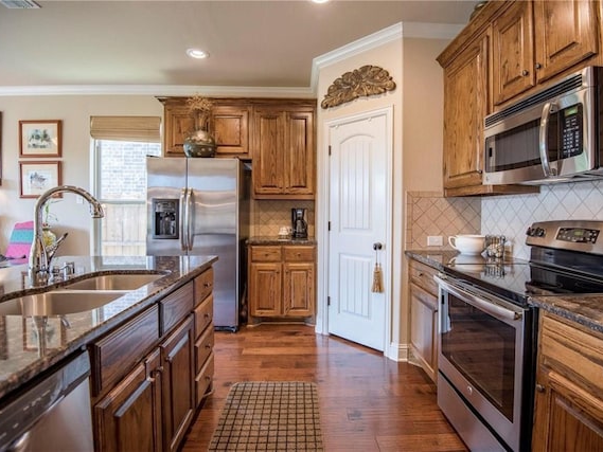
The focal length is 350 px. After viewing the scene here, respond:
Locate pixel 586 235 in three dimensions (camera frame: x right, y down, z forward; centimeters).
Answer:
(140, 5, 169)

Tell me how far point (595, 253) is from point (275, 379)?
6.72 ft

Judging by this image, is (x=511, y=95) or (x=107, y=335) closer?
(x=107, y=335)

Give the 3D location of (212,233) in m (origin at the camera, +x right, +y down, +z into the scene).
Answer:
(-0.89, 0.07, 3.58)

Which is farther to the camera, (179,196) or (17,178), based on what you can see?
(17,178)

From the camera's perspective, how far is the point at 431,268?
235 centimetres

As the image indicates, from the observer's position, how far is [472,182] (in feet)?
7.78

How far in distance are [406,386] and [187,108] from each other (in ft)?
11.8

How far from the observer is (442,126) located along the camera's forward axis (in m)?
2.84

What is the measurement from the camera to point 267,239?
3844 mm

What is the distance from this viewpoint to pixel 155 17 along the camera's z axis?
9.21ft

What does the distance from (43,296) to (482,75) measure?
2.63m

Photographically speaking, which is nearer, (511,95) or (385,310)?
(511,95)

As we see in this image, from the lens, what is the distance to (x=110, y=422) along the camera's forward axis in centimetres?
103

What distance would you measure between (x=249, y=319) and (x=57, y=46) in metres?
3.18

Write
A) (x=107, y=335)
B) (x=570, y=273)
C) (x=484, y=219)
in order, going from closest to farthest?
(x=107, y=335) < (x=570, y=273) < (x=484, y=219)

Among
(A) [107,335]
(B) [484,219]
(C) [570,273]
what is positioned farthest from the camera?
(B) [484,219]

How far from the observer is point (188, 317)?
185 centimetres

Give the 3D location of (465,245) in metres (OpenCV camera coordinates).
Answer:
(1.16, 0.13, 2.46)

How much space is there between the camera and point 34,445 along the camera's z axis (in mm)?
728

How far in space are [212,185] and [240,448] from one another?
243 cm

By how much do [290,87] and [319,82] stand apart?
0.91 m

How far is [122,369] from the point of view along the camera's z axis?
1.11 meters
